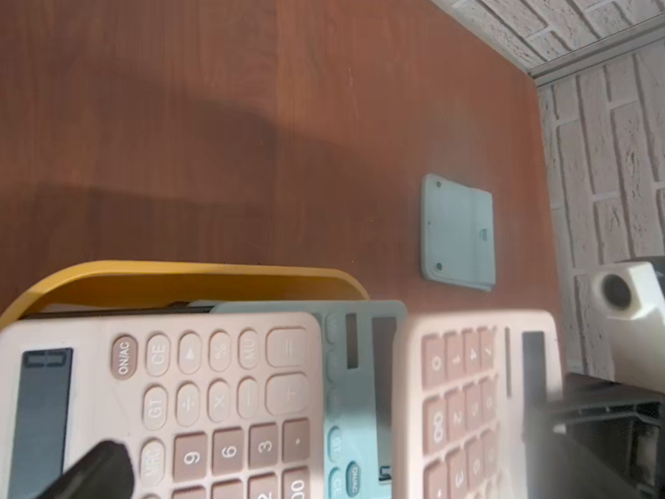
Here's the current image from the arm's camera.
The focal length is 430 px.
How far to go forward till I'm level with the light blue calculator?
Around 0.162 m forward.
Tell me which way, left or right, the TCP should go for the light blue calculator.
The light blue calculator? right.
